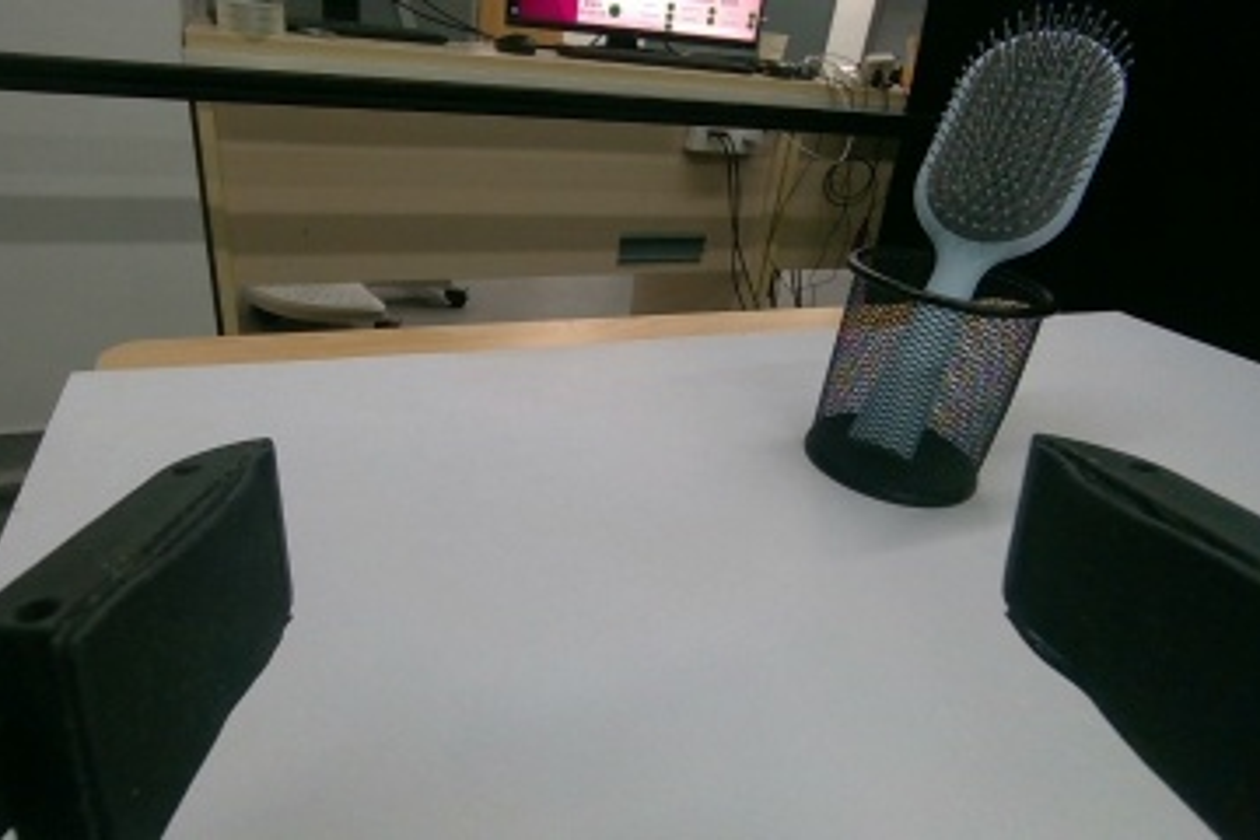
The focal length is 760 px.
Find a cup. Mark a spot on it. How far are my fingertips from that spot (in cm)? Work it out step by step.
Where the fingertips would meet: pixel (629, 470), depth ≈ 11.4 cm
Cup: pixel (932, 351), depth ≈ 32.0 cm
Forward = object depth − fingertip depth = 32.0 − 11.4 = 20.6 cm
Right of the fingertips ≈ 14.6 cm
Down from the fingertips ≈ -3.6 cm
Straight-line distance = √(forward² + right² + down²) = √(20.6² + 14.6² + (-3.6)²) = 25.5 cm
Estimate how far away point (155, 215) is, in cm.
124.6
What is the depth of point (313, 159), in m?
1.325
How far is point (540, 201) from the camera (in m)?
1.517
